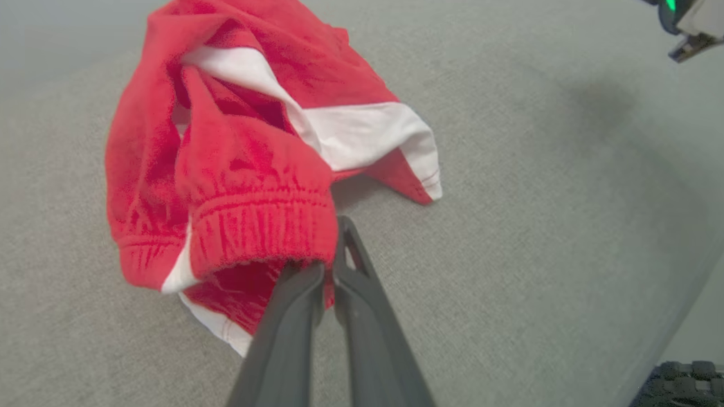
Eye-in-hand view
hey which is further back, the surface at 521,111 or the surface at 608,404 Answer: surface at 521,111
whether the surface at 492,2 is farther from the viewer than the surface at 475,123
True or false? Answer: True.
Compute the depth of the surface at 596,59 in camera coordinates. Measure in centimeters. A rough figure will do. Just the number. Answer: 35
